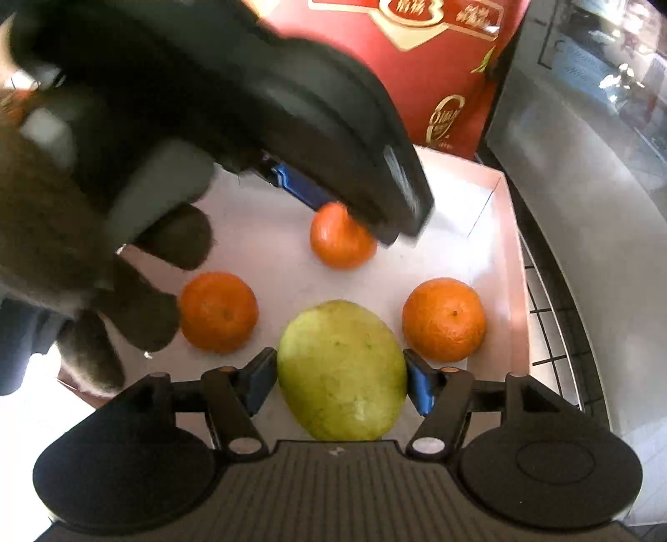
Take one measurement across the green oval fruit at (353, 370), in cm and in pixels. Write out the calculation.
Real size ~ 5.0 cm
Edge pixels: (277, 370), (406, 370)
Size in pixels = 406 - 277 = 129 px
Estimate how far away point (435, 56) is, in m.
0.150
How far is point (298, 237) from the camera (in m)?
0.218
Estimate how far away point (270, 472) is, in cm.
4.9
